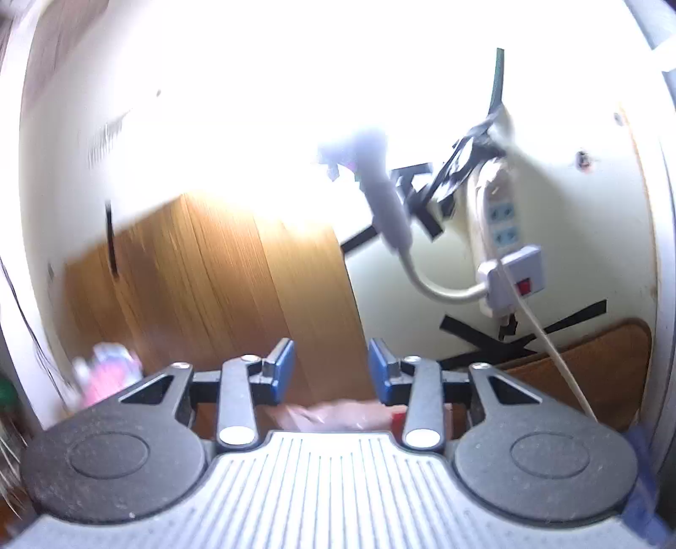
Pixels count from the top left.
Q: How do the spot at [567, 160] and the spot at [151, 339] compare, which is closer to the camera? Tell me briefly.
A: The spot at [567, 160], it seems.
Q: How far is the spot at [98, 316] from me, looking through this camera? Answer in a sentence.
A: The spot at [98, 316] sits about 50.1 cm away.
Q: What's the z-distance of the spot at [323, 200] from the camera? Tell me briefly.
A: Approximately 34.5 cm.
Q: How far is it from the spot at [287, 63] over to the spot at [105, 355]? Tell me briefly.
A: 54.5 cm
Q: Say the depth of the spot at [105, 355]. Answer in a sentence.
A: The spot at [105, 355] sits about 43.8 cm away.
Q: Distance between the spot at [567, 160] and the spot at [86, 123] please
Tell me briefly.
A: Straight line: 80.5 cm.
Q: Figure out whether the spot at [86, 123] or the spot at [287, 63] is nearer the camera. Answer in a sentence.
A: It looks like the spot at [287, 63] is nearer.
